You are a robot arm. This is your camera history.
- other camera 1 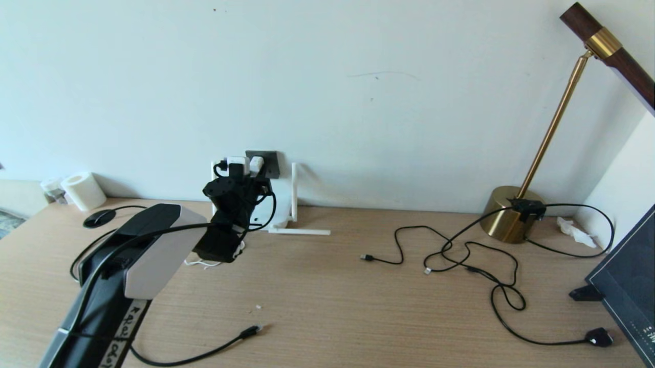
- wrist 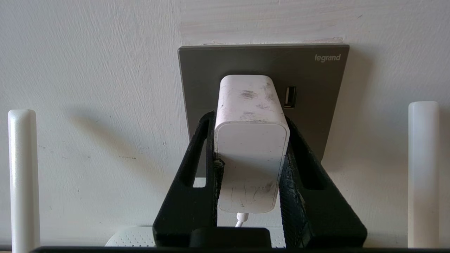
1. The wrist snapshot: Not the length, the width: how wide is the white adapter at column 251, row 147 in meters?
0.027
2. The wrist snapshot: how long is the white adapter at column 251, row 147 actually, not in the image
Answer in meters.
0.066
